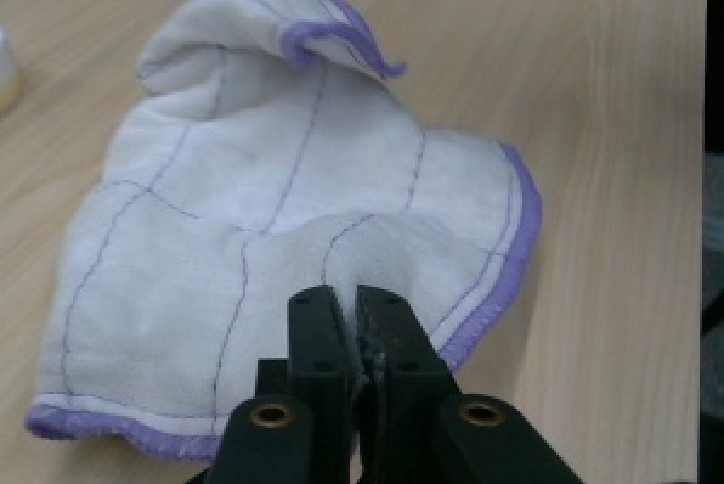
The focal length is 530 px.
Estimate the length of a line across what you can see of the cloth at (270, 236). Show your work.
Actual size ≈ 14.2 cm
Endpoints: (87, 197), (515, 289)
Size in pixels = sqrt((515 - 87)^2 + (289 - 197)^2) = 438 px
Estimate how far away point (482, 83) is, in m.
0.275
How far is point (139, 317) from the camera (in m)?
0.146
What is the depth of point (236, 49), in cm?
19.8
